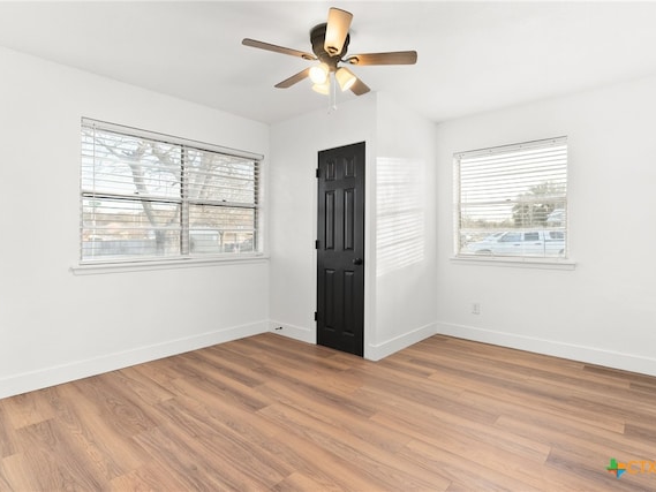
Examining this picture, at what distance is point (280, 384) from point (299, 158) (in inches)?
101

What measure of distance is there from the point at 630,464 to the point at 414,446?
3.73 feet

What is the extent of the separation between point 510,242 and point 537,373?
4.73 ft

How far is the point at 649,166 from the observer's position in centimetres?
319

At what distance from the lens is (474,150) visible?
4.28m

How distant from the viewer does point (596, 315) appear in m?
3.48

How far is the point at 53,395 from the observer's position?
2876 millimetres

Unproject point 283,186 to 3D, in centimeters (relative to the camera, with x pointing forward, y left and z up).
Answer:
(461, 55, 75)

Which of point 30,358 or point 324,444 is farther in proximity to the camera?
point 30,358

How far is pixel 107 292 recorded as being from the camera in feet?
11.2

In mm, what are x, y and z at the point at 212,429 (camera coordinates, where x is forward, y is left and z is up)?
(2374, 732, -1167)

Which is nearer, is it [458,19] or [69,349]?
[458,19]

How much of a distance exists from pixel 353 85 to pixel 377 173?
1026 mm

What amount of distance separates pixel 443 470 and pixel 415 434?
35cm

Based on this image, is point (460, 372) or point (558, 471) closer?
point (558, 471)

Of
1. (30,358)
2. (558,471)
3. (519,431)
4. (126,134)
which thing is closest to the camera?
(558,471)

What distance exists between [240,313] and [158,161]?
1.92 metres

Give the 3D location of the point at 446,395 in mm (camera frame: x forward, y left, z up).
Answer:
(2835, -918, -1154)

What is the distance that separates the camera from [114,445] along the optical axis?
220 cm

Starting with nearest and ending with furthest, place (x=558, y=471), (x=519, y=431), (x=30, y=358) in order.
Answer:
(x=558, y=471)
(x=519, y=431)
(x=30, y=358)

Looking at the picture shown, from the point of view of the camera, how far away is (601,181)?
3.44 meters

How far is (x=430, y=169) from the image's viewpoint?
177 inches

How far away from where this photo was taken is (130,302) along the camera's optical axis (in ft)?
11.7
